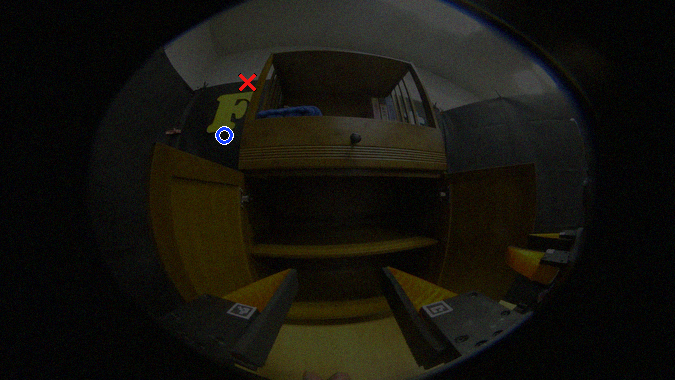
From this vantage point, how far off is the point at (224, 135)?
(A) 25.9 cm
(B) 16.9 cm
A
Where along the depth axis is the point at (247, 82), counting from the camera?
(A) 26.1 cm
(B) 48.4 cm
A
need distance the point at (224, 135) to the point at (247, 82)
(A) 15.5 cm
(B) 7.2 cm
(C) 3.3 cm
A
